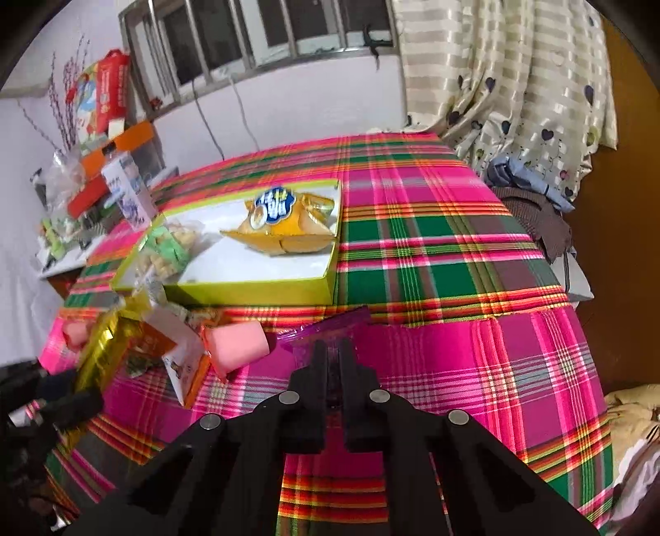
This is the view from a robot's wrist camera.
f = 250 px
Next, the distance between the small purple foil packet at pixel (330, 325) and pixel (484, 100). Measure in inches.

25.7

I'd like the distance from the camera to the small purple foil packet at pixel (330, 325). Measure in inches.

6.4

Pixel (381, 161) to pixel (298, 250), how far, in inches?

10.2

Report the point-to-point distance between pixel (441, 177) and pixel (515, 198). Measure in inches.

13.7

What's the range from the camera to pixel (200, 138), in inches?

26.6

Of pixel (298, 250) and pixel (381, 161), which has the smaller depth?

pixel (298, 250)

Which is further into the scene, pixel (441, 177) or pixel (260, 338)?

pixel (441, 177)

